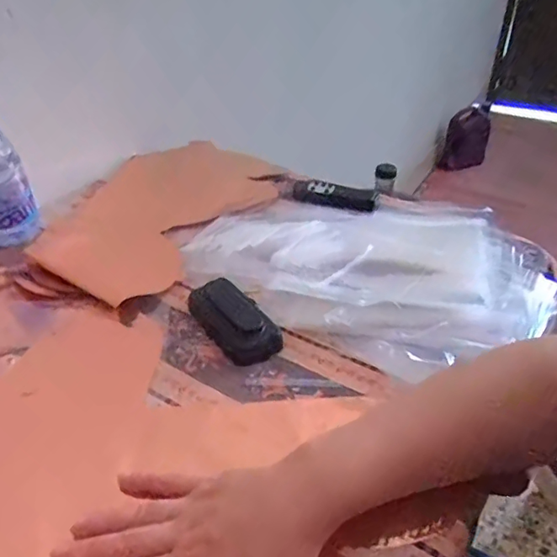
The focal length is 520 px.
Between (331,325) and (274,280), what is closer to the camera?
(331,325)

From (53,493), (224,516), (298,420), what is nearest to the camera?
(224,516)

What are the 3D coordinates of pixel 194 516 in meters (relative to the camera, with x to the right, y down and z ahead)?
(-0.051, 0.145, 0.315)

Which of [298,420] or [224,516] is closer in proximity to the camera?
[224,516]

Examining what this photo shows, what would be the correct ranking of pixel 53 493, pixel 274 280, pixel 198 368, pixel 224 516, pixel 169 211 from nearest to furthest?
pixel 224 516, pixel 53 493, pixel 198 368, pixel 274 280, pixel 169 211

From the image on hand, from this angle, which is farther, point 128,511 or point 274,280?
point 274,280

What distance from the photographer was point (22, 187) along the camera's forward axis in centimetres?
59.0

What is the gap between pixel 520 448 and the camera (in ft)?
1.261

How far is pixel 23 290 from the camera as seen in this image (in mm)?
519

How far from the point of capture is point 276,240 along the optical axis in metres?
0.570

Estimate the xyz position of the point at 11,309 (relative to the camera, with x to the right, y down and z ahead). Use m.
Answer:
(-0.257, 0.030, 0.497)

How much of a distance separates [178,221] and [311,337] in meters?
0.274

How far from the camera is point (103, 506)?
34.0cm

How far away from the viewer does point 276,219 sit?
1.957 ft

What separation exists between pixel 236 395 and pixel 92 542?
150 millimetres

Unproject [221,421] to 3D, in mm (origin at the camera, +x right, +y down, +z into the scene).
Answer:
(-44, 110, 399)

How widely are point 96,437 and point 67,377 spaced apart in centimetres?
6.9

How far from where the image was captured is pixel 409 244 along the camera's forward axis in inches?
23.33

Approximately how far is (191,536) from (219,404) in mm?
118

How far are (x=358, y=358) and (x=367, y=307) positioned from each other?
5.6 centimetres

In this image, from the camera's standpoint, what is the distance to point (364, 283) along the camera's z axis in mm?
514

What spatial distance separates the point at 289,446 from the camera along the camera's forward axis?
38.4cm

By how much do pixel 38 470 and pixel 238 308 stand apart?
0.684 feet
